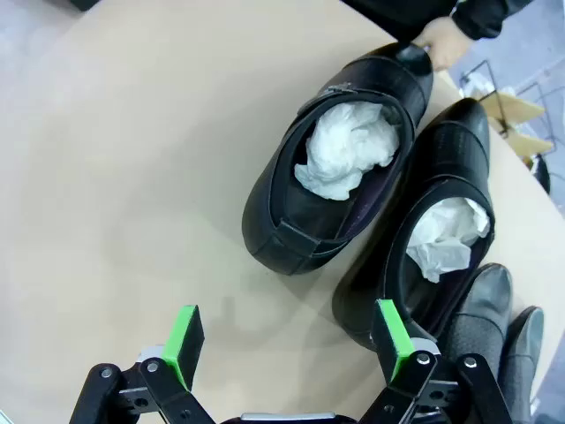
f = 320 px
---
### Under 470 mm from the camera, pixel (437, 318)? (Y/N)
Y.

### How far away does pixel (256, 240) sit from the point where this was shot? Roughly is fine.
Approximately 201 mm.

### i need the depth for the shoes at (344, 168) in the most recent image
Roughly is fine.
Approximately 221 mm.

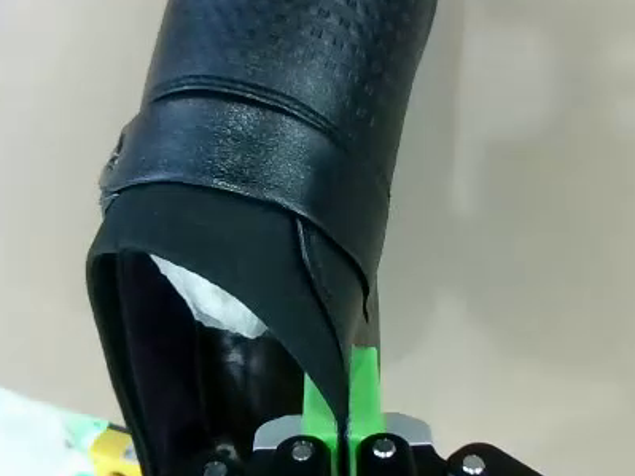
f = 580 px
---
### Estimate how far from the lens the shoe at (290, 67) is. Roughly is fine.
Approximately 114 mm.

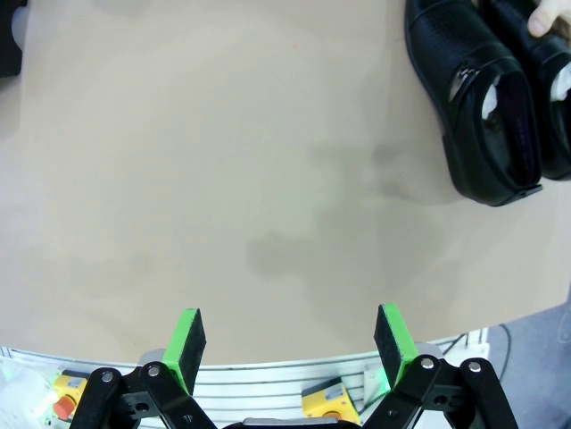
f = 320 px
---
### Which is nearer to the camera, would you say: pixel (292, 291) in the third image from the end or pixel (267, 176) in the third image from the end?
Pixel (267, 176) in the third image from the end.

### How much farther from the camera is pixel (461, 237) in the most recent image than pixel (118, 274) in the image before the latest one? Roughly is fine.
194 mm.

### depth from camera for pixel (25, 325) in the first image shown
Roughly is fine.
Approximately 212 mm.

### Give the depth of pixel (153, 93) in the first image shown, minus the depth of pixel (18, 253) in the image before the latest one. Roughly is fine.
-74 mm.

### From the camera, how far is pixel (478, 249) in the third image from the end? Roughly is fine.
Approximately 201 mm.

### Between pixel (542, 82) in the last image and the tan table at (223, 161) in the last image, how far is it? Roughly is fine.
Approximately 336 mm.

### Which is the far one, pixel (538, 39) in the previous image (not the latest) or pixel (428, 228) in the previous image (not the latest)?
Pixel (428, 228) in the previous image (not the latest).

